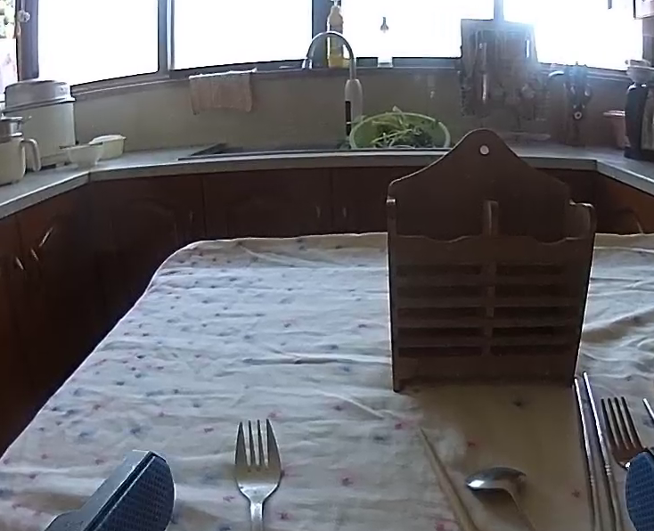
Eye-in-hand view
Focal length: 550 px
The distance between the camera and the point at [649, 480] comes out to nine centimetres.
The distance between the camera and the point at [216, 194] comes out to one hundred forty-six centimetres.
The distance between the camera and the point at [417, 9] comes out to one hundred ninety-three centimetres.
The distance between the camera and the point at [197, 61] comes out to two hundred eight centimetres.
